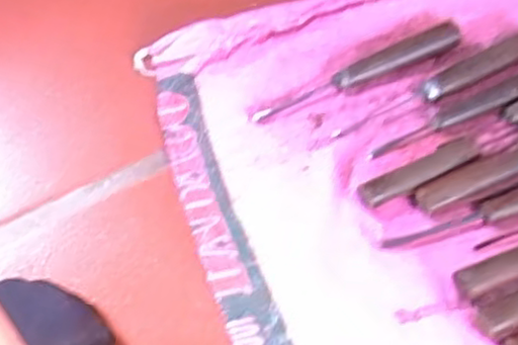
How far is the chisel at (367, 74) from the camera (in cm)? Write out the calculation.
Edges: (252, 117), (460, 31)
Actual size ~ 17.6 cm
Size in the image = sqrt((460 - 252)**2 + (117 - 31)**2) = 225 px
Focal length ~ 720 px
Depth = focal length * actual size / size in the image = 720 * 17.6 / 225 = 56.3 cm
